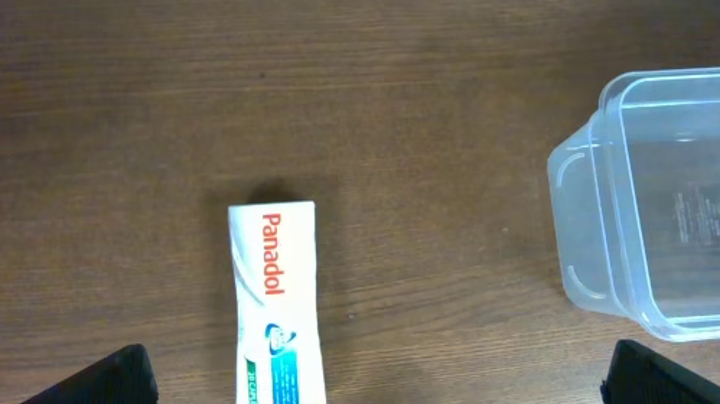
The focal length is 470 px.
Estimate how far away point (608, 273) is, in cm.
24.8
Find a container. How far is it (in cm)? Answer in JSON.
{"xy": [696, 173], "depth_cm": 33.4}
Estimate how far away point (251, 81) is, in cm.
32.3
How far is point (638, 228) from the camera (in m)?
0.221
